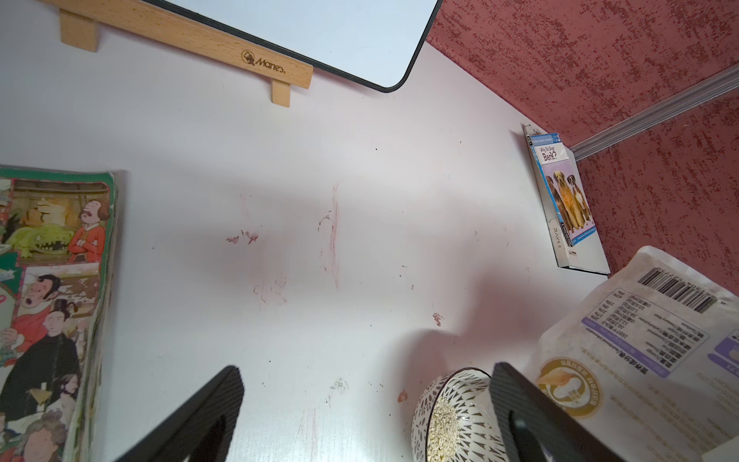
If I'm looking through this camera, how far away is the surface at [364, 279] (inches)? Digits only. 11.0
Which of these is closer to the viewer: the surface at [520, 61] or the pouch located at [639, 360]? pouch located at [639, 360]
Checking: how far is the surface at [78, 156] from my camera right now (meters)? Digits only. 0.188
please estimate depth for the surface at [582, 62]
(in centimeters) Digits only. 55.6
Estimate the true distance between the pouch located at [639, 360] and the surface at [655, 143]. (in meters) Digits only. 0.767
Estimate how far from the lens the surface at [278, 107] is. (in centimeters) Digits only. 28.4
